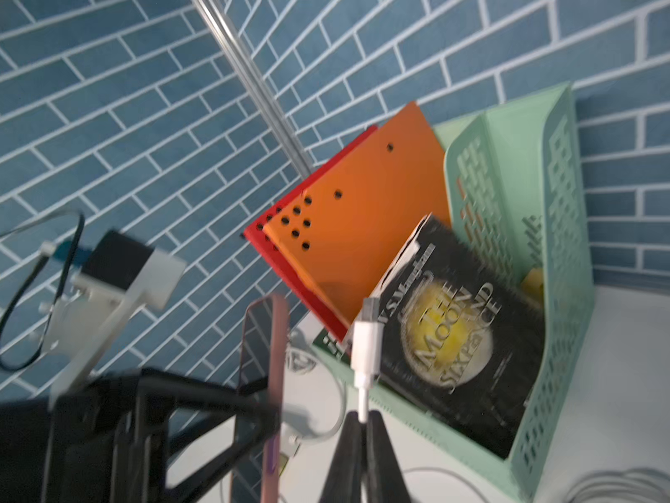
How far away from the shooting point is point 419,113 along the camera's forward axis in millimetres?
333

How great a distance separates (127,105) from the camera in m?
0.560

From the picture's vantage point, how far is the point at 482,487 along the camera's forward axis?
0.279 m

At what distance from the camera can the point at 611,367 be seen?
0.292 metres

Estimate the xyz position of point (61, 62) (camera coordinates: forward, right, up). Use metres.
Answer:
(0.513, -0.447, 0.289)

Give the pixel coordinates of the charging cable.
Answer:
[365,344]

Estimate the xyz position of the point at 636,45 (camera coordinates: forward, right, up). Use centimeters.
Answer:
(23.7, 27.1, 17.3)

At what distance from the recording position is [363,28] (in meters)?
0.411

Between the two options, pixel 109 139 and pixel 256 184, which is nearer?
pixel 109 139

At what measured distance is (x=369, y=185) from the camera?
0.298 meters

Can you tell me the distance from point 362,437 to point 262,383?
0.406ft

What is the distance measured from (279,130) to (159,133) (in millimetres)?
243

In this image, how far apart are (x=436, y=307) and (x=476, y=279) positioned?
0.173 ft

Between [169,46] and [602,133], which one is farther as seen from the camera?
[169,46]

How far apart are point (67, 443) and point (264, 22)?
2.048 feet

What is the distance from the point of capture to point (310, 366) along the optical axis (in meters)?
0.558

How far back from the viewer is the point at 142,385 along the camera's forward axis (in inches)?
5.22

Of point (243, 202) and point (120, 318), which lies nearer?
point (120, 318)
